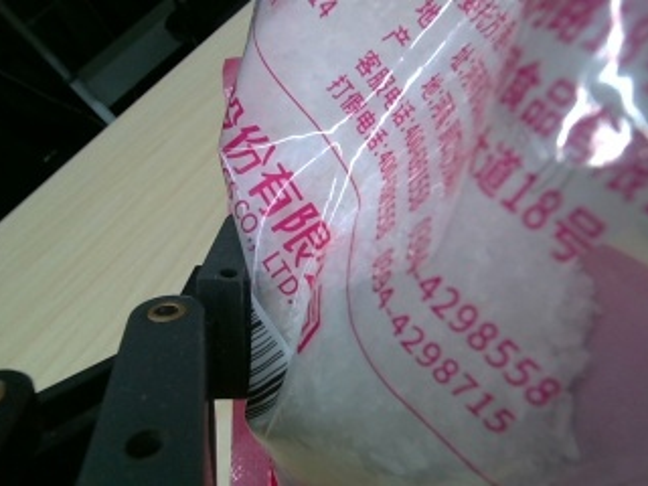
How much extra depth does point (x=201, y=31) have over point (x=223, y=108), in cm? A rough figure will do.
76 cm
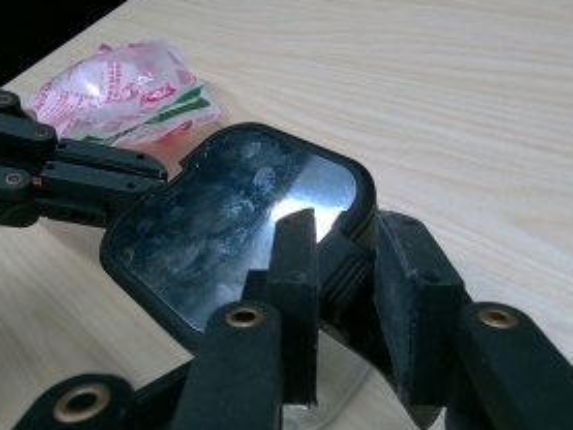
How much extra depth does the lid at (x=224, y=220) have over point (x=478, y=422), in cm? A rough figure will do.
8 cm
